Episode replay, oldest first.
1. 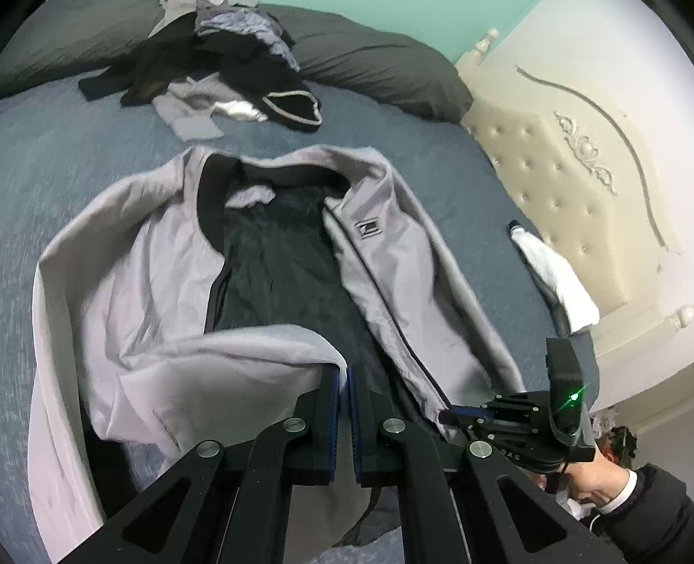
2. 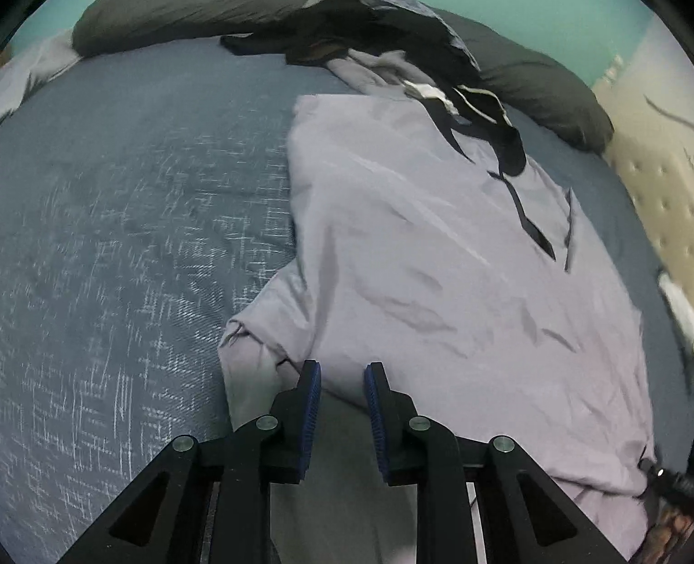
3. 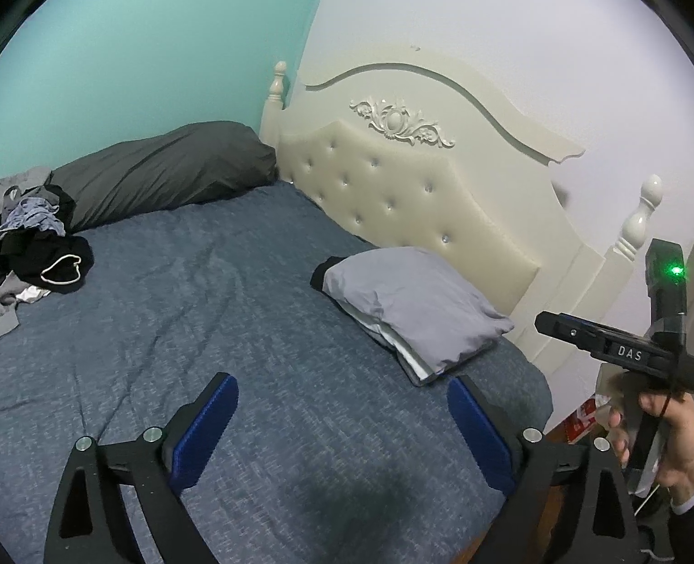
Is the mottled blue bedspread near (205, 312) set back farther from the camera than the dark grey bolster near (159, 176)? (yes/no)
no
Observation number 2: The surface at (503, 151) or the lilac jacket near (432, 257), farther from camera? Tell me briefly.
It's the surface at (503, 151).
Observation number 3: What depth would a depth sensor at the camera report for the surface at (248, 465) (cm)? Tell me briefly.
About 30.6 centimeters.
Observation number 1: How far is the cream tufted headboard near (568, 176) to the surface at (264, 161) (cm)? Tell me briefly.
Roughly 102.2 centimeters in a straight line.
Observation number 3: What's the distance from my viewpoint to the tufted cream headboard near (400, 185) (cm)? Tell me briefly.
It's about 75.4 centimeters away.
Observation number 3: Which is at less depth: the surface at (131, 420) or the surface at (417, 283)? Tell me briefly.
I'd say the surface at (131, 420).
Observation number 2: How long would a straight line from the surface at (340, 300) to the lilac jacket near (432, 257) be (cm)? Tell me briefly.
6.5 centimeters or so.
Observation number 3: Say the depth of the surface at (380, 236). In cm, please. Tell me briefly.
Approximately 85.1 centimeters.
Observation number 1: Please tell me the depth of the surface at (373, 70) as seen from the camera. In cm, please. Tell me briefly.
Looks like 68.9 centimeters.
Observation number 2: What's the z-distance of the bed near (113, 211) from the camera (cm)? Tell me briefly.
It's 14.4 centimeters away.
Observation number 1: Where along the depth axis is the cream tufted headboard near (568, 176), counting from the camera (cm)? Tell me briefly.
The cream tufted headboard near (568, 176) sits about 72.8 centimeters away.
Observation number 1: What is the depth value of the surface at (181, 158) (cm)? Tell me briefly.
It's roughly 26.2 centimeters from the lens.
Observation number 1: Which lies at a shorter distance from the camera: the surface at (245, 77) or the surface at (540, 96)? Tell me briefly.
The closer one is the surface at (245, 77).
